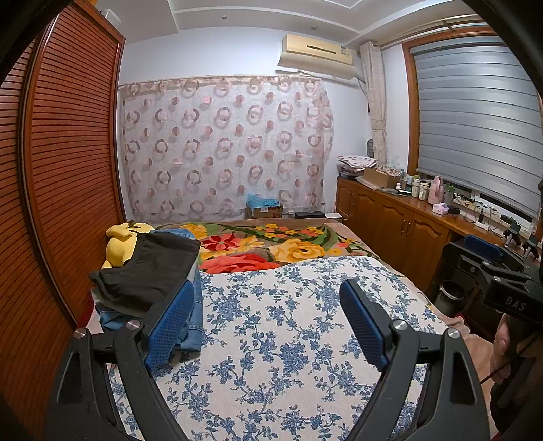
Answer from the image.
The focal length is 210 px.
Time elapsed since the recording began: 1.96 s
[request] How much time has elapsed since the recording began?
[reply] 1.96 seconds
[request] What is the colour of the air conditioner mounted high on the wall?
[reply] The air conditioner is cream-coloured.
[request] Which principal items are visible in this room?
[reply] The view includes a bed, a curtain, an air conditioner, a window with blinds, a wooden cabinet, louvred wooden doors, a floral blanket and a pile of fabric items.
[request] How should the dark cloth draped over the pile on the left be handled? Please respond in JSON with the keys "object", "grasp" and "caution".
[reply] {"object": "dark cloth", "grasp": "pinch a loose fold and lift slowly", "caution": "avoid dragging the items beneath it"}
[request] I'm trying to tell which is farther from the camera, the yellow plush toy @ (118, 241) or the bed @ (288, 326).
[reply] yellow plush toy
